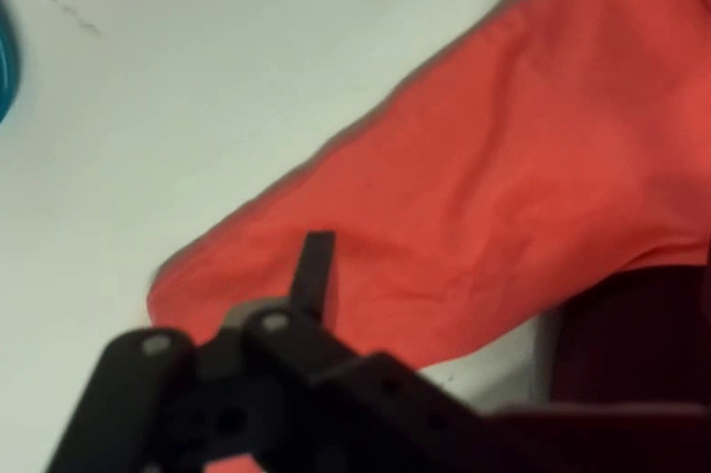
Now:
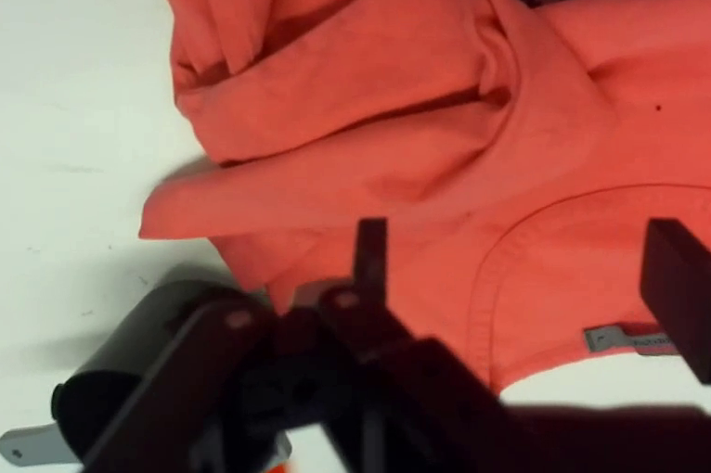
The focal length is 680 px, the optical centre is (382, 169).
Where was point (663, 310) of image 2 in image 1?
on the gripper
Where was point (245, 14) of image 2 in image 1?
out of view
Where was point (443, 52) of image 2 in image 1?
out of view
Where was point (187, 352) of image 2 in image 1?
on the gripper
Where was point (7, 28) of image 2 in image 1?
[275, 3]
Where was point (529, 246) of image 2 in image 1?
out of view
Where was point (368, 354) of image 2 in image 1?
on the gripper
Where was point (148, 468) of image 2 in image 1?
on the gripper
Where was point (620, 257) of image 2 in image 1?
out of view
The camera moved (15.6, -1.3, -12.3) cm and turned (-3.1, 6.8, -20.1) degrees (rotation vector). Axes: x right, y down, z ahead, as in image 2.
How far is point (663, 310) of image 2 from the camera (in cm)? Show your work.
In image 1: it moves with the camera, so can't triangulate
Depth ≈ 15.8 cm
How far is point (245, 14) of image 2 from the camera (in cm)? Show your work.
In image 1: out of view, so can't triangulate
Depth ≈ 30.0 cm
